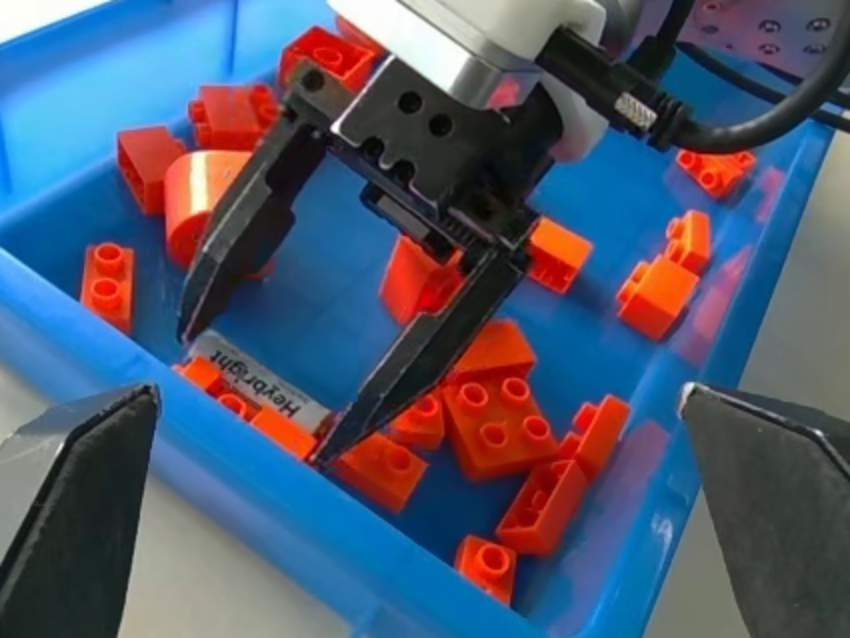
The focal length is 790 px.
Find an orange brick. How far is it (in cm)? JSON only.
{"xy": [659, 291], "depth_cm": 28.0}
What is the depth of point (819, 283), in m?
0.34
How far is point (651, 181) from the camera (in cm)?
34.7
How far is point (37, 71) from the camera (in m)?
0.22
